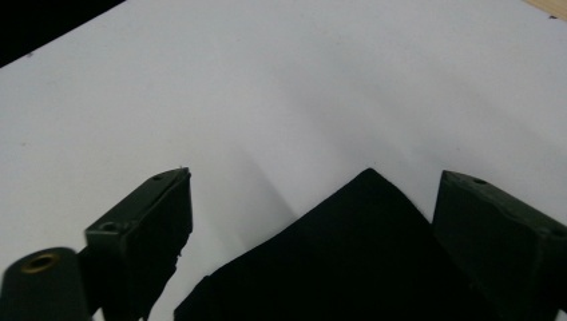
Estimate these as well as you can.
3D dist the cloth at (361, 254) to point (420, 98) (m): 0.081
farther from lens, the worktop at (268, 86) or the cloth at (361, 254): worktop
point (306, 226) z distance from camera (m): 0.121
